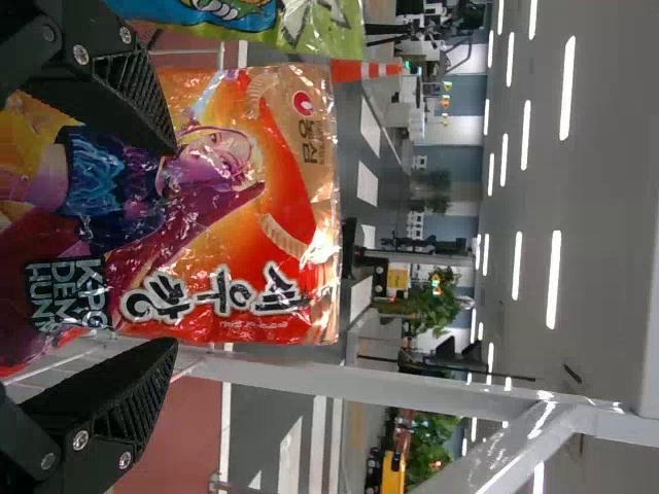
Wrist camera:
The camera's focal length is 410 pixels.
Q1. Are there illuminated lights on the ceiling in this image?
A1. Yes, several illuminated strip lights are visible on the ceiling.

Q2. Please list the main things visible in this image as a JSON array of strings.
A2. ["black gripper fingers", "orange and red snack bag", "green and blue package", "white metal frame", "ceiling lights", "green plants"]

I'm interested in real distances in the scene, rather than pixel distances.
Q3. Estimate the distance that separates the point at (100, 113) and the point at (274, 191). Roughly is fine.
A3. 97 millimetres.

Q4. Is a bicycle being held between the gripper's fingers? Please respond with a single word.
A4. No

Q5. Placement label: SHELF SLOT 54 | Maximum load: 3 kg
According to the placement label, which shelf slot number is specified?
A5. The label specifies shelf slot 54.

